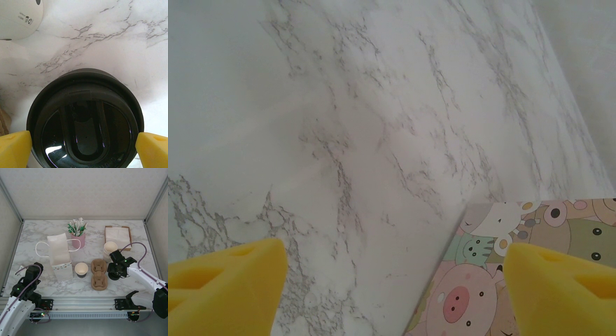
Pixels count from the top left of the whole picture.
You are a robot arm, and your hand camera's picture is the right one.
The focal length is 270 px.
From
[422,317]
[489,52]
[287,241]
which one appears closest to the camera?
[287,241]

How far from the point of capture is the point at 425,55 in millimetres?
295

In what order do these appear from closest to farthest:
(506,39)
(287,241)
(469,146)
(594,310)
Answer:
(594,310), (287,241), (469,146), (506,39)

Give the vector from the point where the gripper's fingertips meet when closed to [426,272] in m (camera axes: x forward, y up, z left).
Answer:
(0.152, -0.065, -0.031)

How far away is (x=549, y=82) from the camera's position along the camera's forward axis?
18.43 inches

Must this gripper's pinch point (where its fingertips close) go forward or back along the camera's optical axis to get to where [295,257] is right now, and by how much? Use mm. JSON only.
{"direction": "forward", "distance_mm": 90}

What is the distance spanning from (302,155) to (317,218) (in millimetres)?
47

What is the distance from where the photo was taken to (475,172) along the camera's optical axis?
31.0 cm

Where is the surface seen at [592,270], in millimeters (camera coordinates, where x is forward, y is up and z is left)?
(70, -27, -52)

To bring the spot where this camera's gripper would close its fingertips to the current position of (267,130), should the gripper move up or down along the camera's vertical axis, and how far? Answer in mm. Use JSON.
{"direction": "up", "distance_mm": 55}

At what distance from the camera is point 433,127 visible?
28.3 cm

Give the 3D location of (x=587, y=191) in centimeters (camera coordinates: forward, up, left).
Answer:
(48.7, -4.3, -35.5)

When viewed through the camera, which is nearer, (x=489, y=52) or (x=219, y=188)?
(x=219, y=188)

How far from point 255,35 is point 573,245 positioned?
26.9cm

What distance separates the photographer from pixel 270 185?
7.22 inches

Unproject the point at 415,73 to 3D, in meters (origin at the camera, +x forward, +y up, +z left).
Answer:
(0.281, 0.097, -0.026)

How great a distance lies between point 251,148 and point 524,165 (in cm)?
33.9

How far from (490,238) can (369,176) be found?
0.119 metres

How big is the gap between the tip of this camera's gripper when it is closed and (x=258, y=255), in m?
0.043

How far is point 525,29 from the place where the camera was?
0.448 m

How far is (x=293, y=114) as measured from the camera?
7.89 inches

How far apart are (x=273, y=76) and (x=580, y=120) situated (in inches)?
21.94

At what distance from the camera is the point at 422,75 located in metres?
0.287

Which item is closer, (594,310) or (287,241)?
(594,310)

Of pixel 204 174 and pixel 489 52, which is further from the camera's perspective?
pixel 489 52

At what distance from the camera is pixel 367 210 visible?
0.733ft

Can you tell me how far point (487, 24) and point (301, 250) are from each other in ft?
1.242
